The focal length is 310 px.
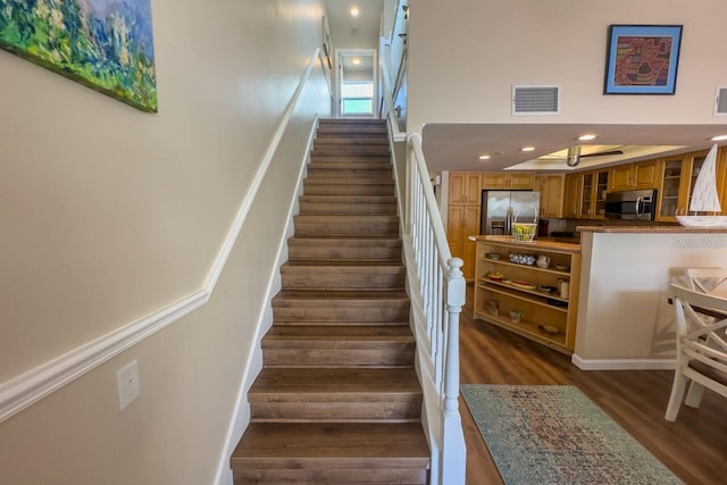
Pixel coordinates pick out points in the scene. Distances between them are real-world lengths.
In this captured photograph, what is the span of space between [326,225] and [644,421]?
267cm

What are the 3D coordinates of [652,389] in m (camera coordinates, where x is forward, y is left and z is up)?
(2.49, -2.30, -1.16)

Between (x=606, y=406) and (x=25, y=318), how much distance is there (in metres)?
3.08

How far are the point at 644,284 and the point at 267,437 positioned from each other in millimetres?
3276

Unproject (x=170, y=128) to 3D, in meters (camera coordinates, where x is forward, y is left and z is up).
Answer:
(0.98, 0.60, 0.35)

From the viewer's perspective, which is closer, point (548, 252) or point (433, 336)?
point (433, 336)

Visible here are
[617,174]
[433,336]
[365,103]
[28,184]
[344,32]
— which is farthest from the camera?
[365,103]

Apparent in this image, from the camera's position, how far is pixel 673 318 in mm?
2822

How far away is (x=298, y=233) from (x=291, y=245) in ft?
0.88

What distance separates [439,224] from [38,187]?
1434 millimetres

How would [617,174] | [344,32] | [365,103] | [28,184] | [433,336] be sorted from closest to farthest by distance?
[28,184] → [433,336] → [617,174] → [344,32] → [365,103]

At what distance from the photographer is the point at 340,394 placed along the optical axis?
1647 mm

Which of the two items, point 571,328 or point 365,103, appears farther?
point 365,103

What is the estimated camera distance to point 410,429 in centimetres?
160

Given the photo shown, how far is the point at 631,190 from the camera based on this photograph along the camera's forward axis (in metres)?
4.53

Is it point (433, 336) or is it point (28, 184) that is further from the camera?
point (433, 336)

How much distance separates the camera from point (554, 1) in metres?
2.30

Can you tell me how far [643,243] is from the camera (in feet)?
9.05

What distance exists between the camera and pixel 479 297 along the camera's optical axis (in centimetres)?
409

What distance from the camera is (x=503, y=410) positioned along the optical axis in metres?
2.17

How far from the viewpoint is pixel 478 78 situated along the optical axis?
239 cm

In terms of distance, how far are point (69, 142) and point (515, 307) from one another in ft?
13.4

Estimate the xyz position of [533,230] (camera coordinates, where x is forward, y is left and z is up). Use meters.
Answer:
(3.55, -1.93, 0.14)
